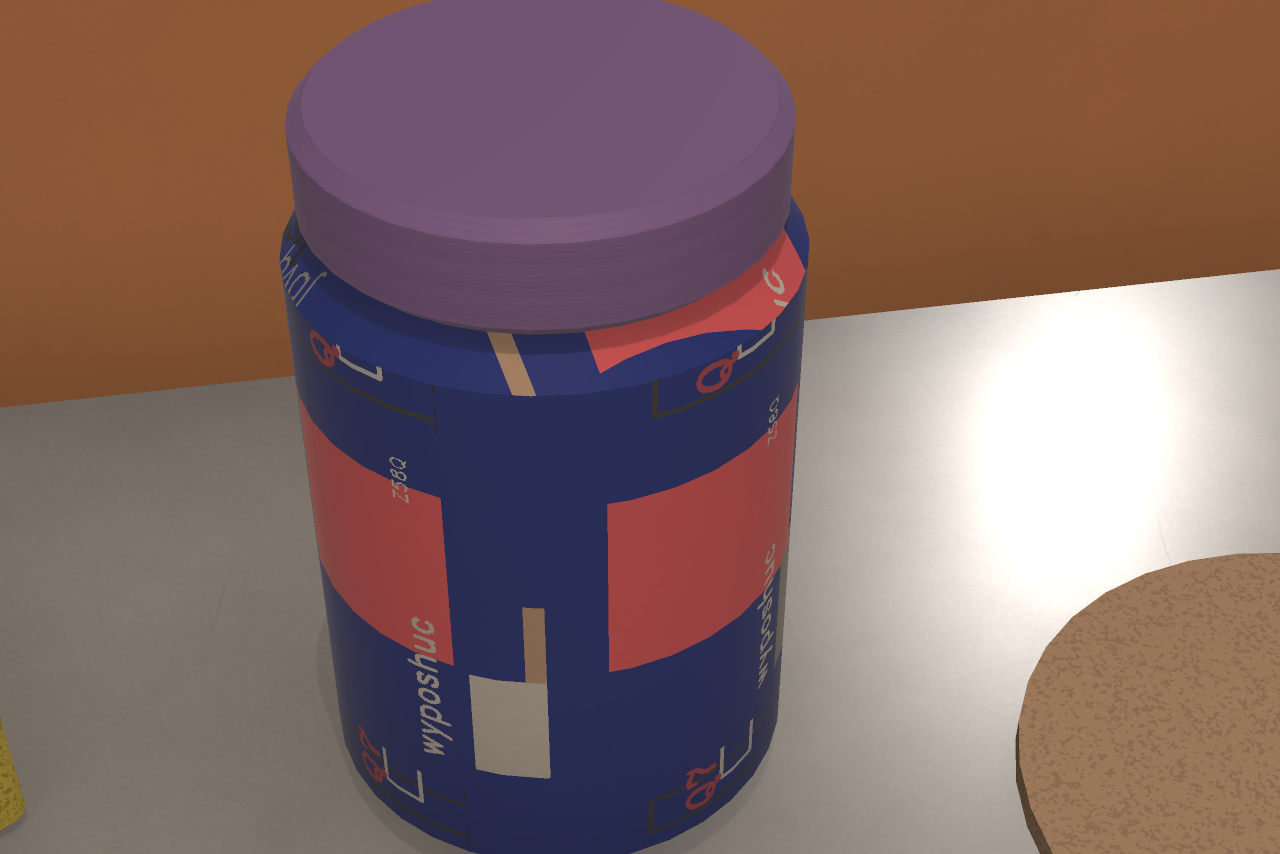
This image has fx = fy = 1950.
What's the depth of the jar located at (549, 410) in this frame?
Depth: 21.5 centimeters.
Tell me the distance between the camera and point (799, 190).
Close to 35.4 centimeters.
What's the z-distance of point (725, 775) from the camera?
It's about 26.6 centimeters away.
Determine whether point (472, 6) is positioned at a distance of less than 40 centimeters from the camera.
yes
Guess how far point (571, 767) is from the lens.
Somewhere near 25.1 centimeters.
Estimate how far from the lens point (574, 764) is.
Maybe 25.0 centimeters.
Give me the range from the camera to point (501, 91).
Approximately 22.6 centimeters.
Give the depth of point (657, 729) relative to the camera.
The camera is 25.1 centimeters from point (657, 729).
